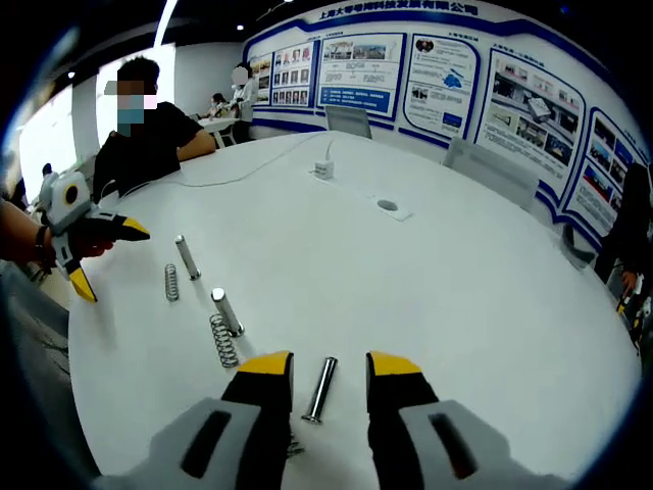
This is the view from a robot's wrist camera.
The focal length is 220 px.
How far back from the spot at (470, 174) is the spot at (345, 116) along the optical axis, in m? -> 0.67 metres.
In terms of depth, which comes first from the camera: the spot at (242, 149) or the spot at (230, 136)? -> The spot at (242, 149).
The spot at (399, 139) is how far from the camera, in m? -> 1.88 metres.
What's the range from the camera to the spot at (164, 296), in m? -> 0.19 metres.
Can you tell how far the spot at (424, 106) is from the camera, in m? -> 1.52 metres.
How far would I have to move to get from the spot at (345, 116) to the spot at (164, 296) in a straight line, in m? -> 1.60 metres.
